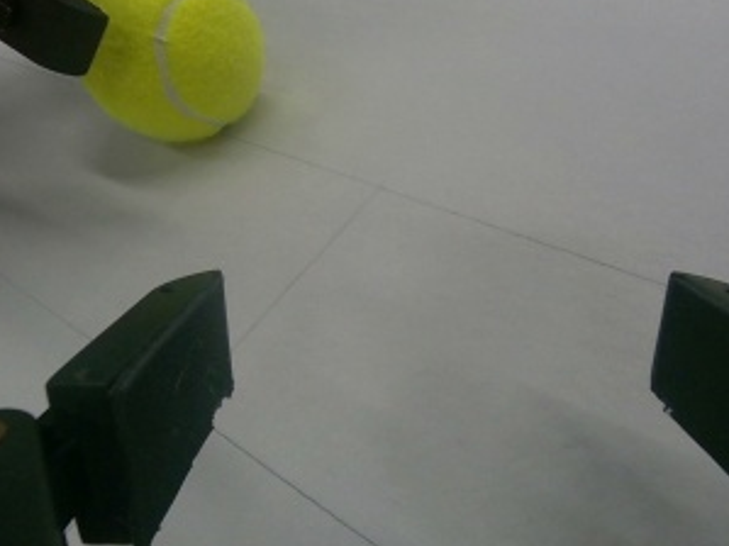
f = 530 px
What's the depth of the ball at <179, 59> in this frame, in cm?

about 17.6 cm

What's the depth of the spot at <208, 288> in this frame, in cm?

about 8.9 cm

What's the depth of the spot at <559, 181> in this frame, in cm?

about 17.0 cm

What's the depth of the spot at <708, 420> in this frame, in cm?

about 7.8 cm

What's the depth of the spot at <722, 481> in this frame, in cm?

about 10.5 cm

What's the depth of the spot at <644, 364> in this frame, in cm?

about 12.5 cm

